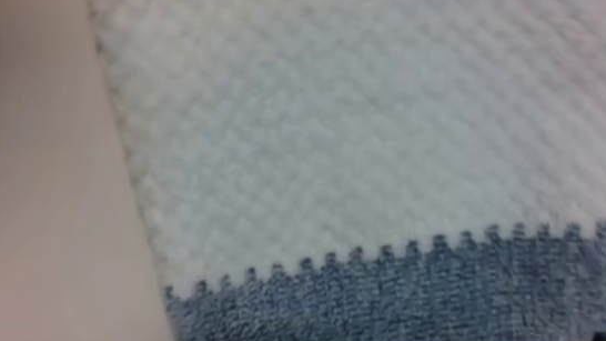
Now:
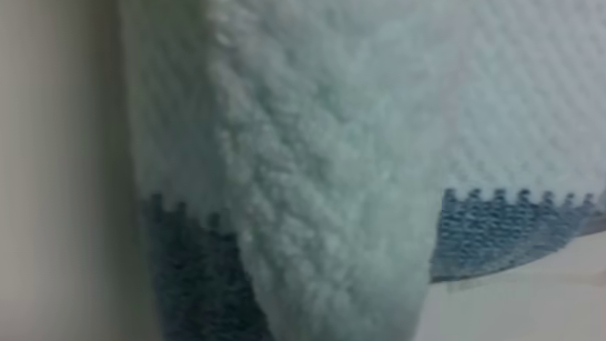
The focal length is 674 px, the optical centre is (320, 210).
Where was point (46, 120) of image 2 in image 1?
[67, 276]
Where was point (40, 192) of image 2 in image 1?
[77, 339]
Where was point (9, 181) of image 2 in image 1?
[49, 334]
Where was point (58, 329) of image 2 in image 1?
out of view
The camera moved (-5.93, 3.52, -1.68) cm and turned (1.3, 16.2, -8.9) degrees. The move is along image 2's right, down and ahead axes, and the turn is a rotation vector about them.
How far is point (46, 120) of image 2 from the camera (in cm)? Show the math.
Same point in image 1: (67, 276)
Lens distortion: small
Without the rotation = (67, 276) rotated by (-1.3, -16.2, 8.9) degrees = (-194, 241)
Shift in x = -194 - 46 = -240 px
Pixels from centre = -194 - 320 = -514 px
Depth = (focal length · move right - pixels from centre · move ahead) / shift = (674 · (-5.93) - (-514) · (-1.68)) / (-240) = (-3996.82 - 863.52) / (-240) = -4860.34 / (-240) = 20.3 cm
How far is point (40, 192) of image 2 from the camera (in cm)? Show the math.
Same point in image 1: (77, 339)
Lens distortion: small
Without the rotation = (77, 339) rotated by (-1.3, -16.2, 8.9) degrees = (-194, 316)
Shift in x = -194 - 40 = -234 px
Pixels from centre = -194 - 320 = -514 px
Depth = (focal length · move right - pixels from centre · move ahead) / shift = (674 · (-5.93) - (-514) · (-1.68)) / (-234) = (-3996.82 - 863.52) / (-234) = -4860.34 / (-234) = 20.8 cm
